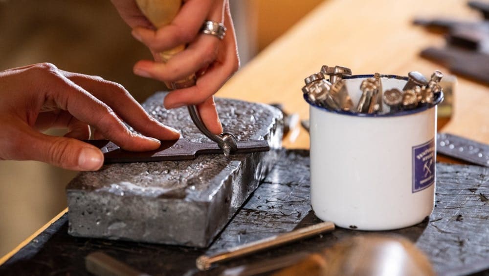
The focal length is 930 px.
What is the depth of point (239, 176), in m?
0.60
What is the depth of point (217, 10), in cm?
56.5
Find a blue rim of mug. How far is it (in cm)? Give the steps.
Location: (399, 113)
Edges: (305, 101), (442, 100)
Size in pixels = sqrt((442 - 305)^2 + (101 - 100)^2) = 137 px
Real size ≈ 8.2 cm
Distance from the camera = focal length * real size / size in pixels = 930 * 8.2 / 137 = 55.7 cm
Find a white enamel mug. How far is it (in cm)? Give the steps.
Location: (373, 163)
Edges: (362, 229), (388, 76)
Size in pixels = sqrt((388 - 362)^2 + (229 - 76)^2) = 155 px
Real size ≈ 9.3 cm
Distance from the camera = focal length * real size / size in pixels = 930 * 9.3 / 155 = 55.8 cm
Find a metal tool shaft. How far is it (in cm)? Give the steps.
Location: (263, 244)
Edges: (195, 263), (333, 223)
Size in pixels = sqrt((333 - 195)^2 + (263 - 223)^2) = 144 px
Real size ≈ 8.5 cm
Distance from the camera = focal length * real size / size in pixels = 930 * 8.5 / 144 = 54.9 cm
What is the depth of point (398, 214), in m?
0.56
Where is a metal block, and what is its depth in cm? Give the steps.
Location: (176, 183)
Edges: (69, 233), (280, 134)
Size in pixels = sqrt((280 - 69)^2 + (233 - 134)^2) = 233 px
Real size ≈ 14.3 cm
Distance from the camera = focal length * real size / size in pixels = 930 * 14.3 / 233 = 57.1 cm
